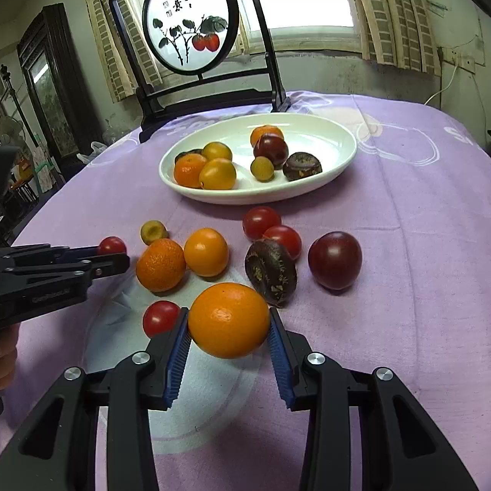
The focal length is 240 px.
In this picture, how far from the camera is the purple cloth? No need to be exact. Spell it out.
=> eleven centimetres
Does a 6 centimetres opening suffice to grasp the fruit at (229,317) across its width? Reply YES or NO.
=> YES
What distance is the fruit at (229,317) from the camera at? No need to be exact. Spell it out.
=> ten centimetres
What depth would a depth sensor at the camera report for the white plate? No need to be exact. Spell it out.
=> thirty centimetres
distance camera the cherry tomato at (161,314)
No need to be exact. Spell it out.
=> fifteen centimetres
